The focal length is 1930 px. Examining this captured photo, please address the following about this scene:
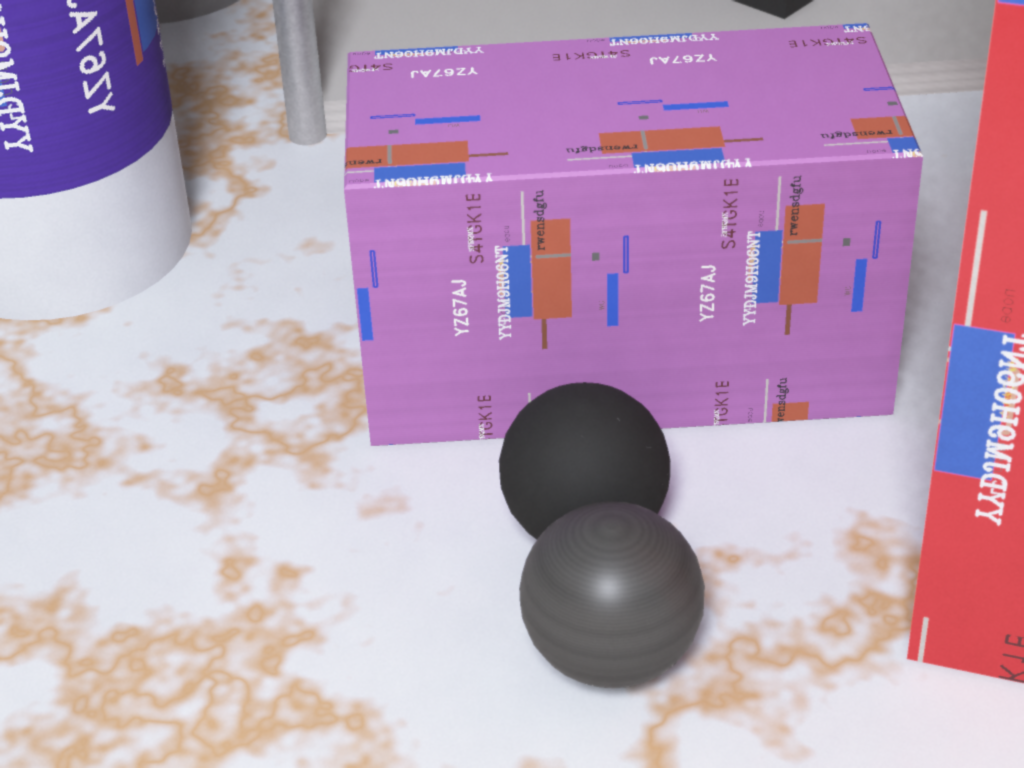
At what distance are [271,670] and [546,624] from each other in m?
0.067

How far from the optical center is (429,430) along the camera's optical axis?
19.01 inches

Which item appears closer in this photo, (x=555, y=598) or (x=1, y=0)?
(x=555, y=598)

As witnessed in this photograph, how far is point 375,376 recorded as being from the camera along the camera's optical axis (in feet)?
1.546

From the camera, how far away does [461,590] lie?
44.5 centimetres

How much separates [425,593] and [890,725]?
0.358 ft

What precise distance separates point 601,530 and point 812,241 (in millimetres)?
97

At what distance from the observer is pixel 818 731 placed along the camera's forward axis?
0.408 meters

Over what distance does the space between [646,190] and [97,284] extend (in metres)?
0.171

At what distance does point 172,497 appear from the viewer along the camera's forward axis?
1.554 feet

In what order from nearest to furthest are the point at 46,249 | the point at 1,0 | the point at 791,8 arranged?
the point at 1,0 < the point at 46,249 < the point at 791,8

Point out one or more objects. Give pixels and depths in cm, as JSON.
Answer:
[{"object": "ball", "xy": [581, 454], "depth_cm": 42.7}]

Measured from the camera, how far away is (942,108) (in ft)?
1.984

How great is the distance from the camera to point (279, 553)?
1.498 feet

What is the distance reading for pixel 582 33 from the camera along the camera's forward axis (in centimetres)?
62.6

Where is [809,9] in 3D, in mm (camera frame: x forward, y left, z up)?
(634, -98, 123)

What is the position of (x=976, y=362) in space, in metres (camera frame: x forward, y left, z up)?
(0.369, -0.089, 0.004)
